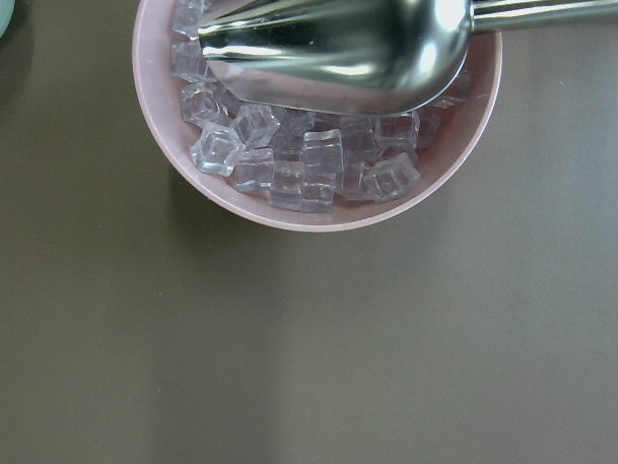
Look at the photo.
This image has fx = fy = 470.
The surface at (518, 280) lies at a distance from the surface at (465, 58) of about 6.6 inches.
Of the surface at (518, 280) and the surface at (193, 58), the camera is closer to the surface at (193, 58).
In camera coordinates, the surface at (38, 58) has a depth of 13.9 inches.
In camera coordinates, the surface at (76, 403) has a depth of 13.2 inches.
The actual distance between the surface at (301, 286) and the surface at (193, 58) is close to 6.6 inches.
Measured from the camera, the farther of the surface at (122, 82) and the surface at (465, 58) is the surface at (122, 82).
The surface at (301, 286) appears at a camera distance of 13.4 inches.
